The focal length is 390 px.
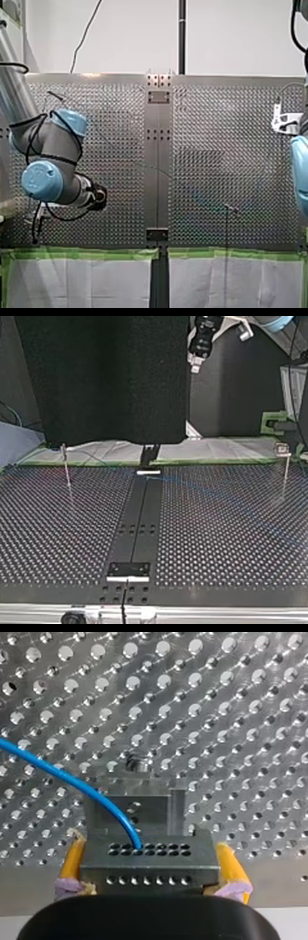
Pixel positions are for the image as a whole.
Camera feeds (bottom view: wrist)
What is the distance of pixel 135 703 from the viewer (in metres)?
0.26

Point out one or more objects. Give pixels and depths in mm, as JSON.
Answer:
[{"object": "metal connector block", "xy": [148, 857], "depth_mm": 115}, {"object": "metal holder", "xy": [135, 808], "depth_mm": 149}]

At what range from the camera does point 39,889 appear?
1.143ft

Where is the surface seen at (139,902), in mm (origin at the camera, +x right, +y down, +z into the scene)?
(-3, 25, 82)

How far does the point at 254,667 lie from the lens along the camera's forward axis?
0.25 meters

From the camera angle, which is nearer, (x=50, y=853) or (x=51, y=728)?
(x=51, y=728)

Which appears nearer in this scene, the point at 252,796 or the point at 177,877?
the point at 177,877

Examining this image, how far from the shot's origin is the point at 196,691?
0.26 m

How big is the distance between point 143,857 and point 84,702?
0.17 metres

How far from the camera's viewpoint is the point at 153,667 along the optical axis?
0.25m

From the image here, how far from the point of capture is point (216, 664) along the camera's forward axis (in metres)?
0.25

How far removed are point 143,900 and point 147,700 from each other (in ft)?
0.64

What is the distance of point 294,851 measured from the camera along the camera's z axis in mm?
329

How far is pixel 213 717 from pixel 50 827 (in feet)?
0.51

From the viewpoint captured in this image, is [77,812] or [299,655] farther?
[77,812]

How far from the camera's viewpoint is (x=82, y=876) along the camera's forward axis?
11.1cm

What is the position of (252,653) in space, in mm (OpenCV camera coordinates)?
(61, -82, 244)
